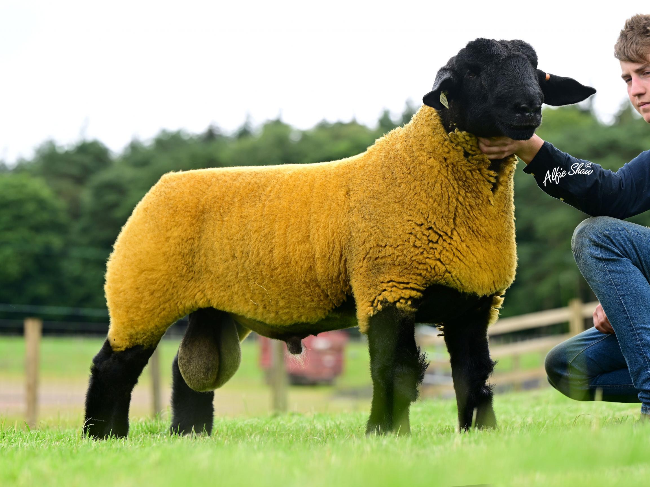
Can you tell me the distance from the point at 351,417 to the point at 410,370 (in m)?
2.38

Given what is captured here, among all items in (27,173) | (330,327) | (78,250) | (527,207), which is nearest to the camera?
(330,327)

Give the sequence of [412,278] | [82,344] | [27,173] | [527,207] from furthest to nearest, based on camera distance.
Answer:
1. [27,173]
2. [527,207]
3. [82,344]
4. [412,278]

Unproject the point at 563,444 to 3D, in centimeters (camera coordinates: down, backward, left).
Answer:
(83, -274, -98)

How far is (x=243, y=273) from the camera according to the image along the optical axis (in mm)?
4527

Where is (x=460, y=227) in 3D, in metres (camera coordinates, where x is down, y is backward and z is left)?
(-0.10, -3.98, -0.81)

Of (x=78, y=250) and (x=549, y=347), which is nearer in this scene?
(x=549, y=347)

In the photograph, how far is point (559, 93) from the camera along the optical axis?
4353 millimetres

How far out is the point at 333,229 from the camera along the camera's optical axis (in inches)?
166

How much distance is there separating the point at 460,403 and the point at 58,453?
2399mm

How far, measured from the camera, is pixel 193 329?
504cm

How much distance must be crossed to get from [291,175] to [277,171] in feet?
0.51

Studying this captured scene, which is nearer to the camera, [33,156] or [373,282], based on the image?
[373,282]

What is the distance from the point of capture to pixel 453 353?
437 centimetres

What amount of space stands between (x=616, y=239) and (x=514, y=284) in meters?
44.3

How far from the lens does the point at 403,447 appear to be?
299 centimetres

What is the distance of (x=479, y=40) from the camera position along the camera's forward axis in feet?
13.3

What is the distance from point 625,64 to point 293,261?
2316 mm

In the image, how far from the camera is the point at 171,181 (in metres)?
4.95

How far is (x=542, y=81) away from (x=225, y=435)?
315 centimetres

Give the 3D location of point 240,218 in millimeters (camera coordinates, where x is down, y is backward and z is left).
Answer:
(-169, -4582, 579)

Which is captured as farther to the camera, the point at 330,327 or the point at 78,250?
the point at 78,250

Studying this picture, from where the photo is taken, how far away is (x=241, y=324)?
516 cm
